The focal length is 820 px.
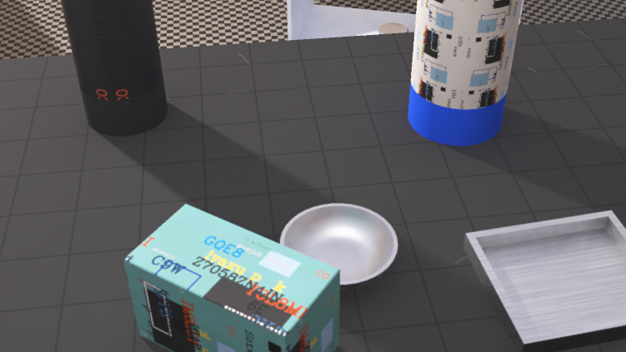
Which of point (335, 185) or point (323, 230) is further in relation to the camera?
point (335, 185)

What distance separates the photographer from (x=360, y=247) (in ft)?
2.069

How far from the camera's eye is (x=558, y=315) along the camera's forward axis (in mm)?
576

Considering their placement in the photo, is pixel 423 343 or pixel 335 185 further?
pixel 335 185

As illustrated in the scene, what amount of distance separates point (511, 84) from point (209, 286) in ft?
1.451

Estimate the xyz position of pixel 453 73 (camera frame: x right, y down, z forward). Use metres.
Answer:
(0.119, -0.087, 0.694)

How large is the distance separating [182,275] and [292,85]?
0.351 m

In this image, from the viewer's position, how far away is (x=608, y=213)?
643 millimetres

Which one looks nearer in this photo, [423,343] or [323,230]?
[423,343]

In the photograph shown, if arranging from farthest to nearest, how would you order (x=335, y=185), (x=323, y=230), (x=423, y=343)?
(x=335, y=185) > (x=323, y=230) > (x=423, y=343)

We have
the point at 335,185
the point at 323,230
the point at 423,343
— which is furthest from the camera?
the point at 335,185

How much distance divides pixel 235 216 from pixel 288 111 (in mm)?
156

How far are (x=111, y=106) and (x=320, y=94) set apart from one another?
0.203 metres

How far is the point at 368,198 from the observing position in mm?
683

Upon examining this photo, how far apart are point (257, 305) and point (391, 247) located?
15.4 cm

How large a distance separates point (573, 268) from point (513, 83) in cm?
26.4

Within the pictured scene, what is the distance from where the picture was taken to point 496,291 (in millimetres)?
578

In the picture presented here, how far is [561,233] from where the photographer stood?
2.102ft

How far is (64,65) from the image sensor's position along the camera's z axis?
852 millimetres

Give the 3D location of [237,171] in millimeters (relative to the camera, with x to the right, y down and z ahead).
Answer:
(-65, -4, 713)

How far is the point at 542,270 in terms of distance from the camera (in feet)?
2.005

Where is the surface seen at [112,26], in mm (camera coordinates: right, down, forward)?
(-167, -125, 684)

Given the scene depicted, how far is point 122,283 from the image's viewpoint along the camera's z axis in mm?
608
